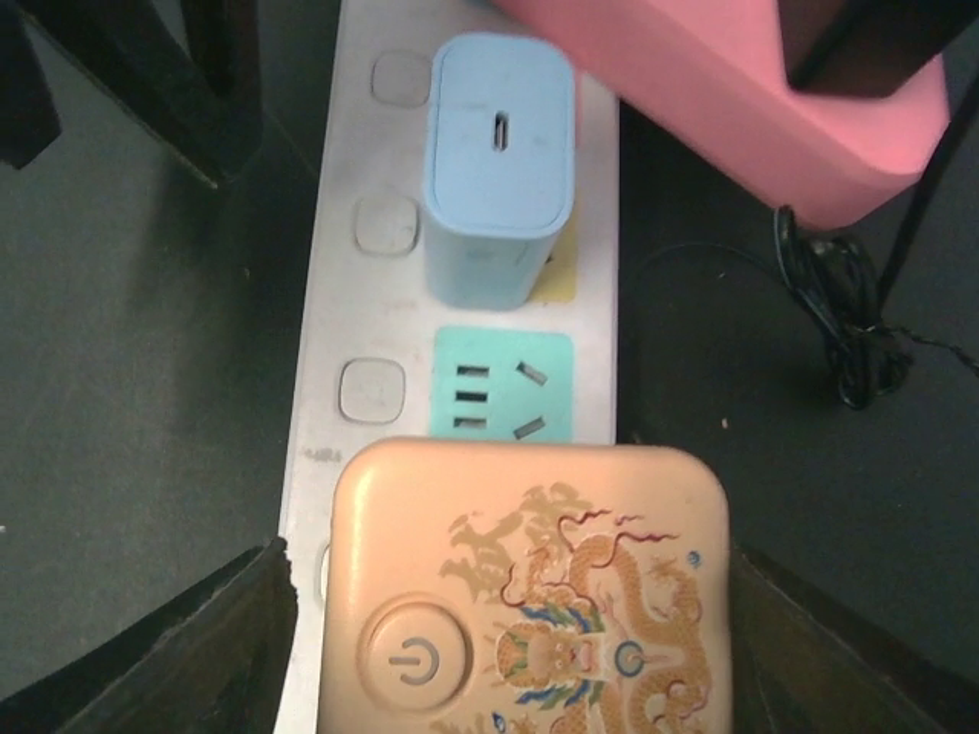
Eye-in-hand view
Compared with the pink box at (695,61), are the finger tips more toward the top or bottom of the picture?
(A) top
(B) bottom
B
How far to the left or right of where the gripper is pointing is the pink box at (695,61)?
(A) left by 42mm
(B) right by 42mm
B
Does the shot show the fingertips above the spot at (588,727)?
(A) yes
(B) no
A
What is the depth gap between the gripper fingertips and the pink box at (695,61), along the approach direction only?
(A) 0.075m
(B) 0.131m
A
